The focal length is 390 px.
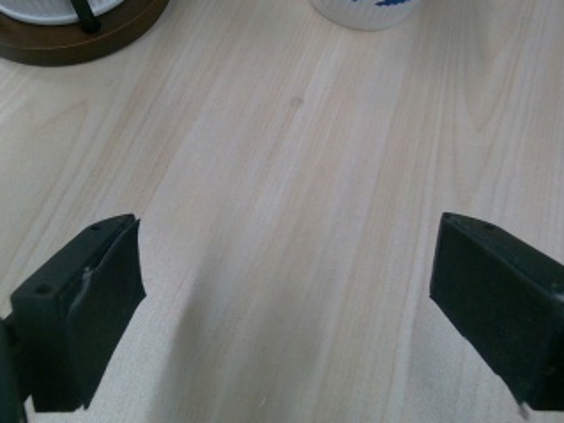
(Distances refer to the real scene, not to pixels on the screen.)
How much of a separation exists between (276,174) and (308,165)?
0.014m

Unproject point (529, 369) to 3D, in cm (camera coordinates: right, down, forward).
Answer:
(4.4, 2.8, 7.2)

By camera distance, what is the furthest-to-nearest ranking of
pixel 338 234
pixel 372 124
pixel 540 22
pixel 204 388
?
1. pixel 540 22
2. pixel 372 124
3. pixel 338 234
4. pixel 204 388

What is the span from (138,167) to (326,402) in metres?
0.112

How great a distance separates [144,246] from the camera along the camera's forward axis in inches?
5.56

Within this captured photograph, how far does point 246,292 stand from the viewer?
0.139 meters

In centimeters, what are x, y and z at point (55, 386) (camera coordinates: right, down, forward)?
(-4.0, 3.1, 6.4)

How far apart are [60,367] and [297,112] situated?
13.7 centimetres

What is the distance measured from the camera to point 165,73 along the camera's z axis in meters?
0.172

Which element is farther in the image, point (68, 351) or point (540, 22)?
point (540, 22)

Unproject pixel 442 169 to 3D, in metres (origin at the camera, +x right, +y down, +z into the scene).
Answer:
(0.068, -0.018, 0.168)

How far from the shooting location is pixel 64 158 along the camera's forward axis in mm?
150

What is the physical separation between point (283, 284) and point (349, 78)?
102mm

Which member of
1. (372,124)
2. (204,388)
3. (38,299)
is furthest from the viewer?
(372,124)

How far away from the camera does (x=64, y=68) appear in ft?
0.547

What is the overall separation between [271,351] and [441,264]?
2.59 inches

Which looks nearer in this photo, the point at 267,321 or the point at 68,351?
the point at 68,351

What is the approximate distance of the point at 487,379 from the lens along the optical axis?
138 millimetres

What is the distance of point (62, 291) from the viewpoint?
6.2cm

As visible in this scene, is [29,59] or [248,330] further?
[29,59]

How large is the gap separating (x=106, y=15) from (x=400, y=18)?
0.468 feet

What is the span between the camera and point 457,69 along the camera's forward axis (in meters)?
0.191

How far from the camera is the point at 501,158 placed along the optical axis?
174mm
